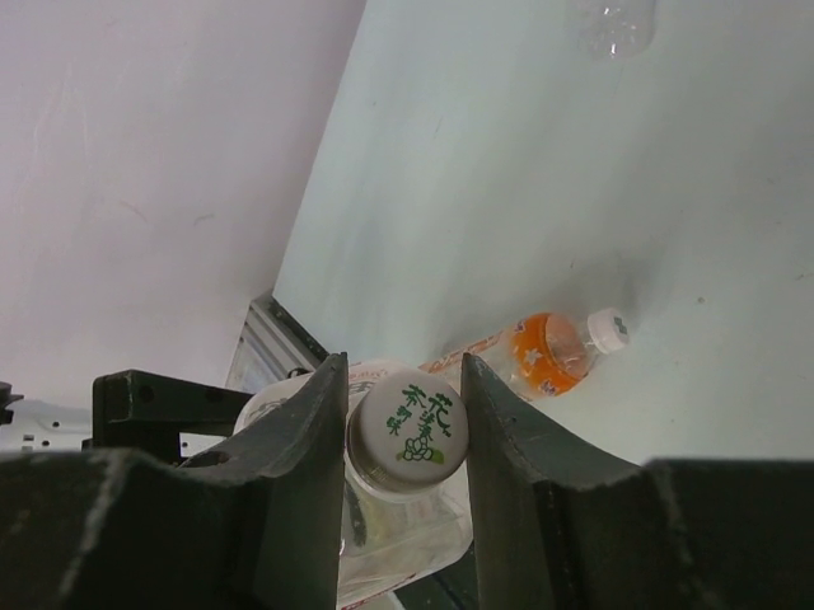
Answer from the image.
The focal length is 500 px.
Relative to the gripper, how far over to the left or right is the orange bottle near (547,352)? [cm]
10.0 cm right
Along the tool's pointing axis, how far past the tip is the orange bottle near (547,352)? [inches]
4.9 in
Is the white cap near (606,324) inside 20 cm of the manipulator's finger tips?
nope
